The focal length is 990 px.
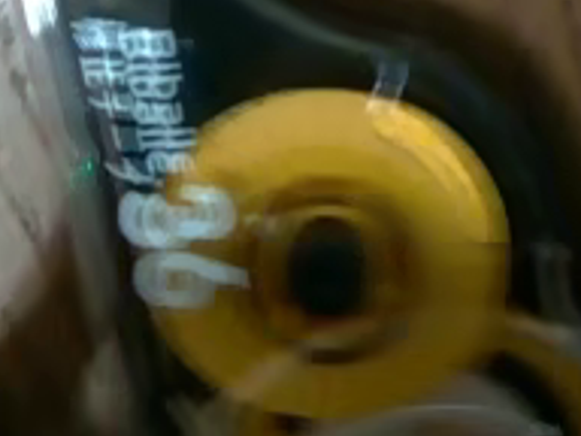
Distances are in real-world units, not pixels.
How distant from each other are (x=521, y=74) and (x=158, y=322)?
3.9 centimetres

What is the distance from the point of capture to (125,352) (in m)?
0.094

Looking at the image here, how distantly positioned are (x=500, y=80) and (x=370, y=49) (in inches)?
0.55

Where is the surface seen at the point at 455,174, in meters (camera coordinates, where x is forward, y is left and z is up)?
(0.079, -0.013, 0.004)

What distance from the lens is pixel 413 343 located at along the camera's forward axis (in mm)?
82

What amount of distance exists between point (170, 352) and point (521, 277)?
1.18 inches

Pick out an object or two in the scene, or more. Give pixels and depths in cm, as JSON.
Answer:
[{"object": "correction tape dispenser", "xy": [313, 261], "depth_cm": 8.1}]

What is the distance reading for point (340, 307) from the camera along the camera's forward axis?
8.2 cm

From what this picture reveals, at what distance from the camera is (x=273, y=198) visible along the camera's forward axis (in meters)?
0.080

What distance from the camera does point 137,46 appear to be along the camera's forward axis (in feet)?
0.257

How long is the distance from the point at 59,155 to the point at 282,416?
1.22 inches

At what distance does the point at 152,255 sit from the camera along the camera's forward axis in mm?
82

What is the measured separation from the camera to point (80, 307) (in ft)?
0.317

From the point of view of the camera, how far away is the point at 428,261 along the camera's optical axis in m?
0.080

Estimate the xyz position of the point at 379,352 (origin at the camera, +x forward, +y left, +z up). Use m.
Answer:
(0.082, -0.007, -0.011)
